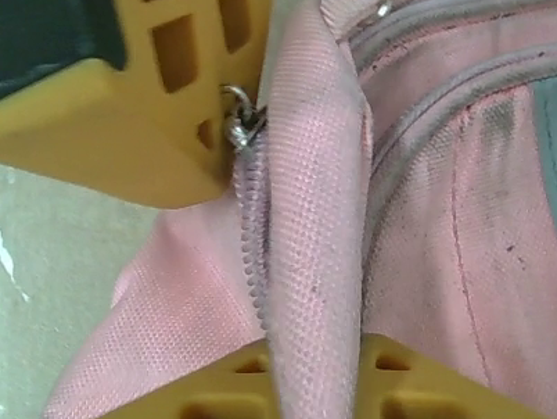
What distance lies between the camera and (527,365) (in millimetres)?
107

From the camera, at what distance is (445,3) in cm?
12.0

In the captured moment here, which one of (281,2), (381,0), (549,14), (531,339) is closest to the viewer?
(381,0)

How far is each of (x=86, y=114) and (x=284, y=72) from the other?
32 mm

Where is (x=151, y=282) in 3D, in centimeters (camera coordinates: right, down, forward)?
(-2.7, 1.5, 12.1)

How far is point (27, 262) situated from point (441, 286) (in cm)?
14.0

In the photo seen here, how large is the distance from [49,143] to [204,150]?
22mm

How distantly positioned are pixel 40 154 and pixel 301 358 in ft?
0.150

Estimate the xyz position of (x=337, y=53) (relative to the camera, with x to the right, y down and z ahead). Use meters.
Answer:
(0.009, -0.025, 0.085)

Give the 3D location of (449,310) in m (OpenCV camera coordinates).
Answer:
(0.035, 0.020, 0.110)

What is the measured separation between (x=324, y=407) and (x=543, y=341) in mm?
62

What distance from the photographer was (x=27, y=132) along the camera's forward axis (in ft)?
0.243

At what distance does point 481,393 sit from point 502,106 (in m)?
0.064

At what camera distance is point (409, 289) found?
111mm

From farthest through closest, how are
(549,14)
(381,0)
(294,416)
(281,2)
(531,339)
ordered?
(281,2), (549,14), (531,339), (381,0), (294,416)

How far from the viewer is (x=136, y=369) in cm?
11.3

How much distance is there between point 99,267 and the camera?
190 mm

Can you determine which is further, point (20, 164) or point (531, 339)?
point (531, 339)

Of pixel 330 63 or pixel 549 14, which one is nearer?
pixel 330 63

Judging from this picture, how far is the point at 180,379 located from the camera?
3.11 inches

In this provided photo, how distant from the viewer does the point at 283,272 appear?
0.074 metres

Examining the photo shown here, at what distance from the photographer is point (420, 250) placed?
0.111 meters
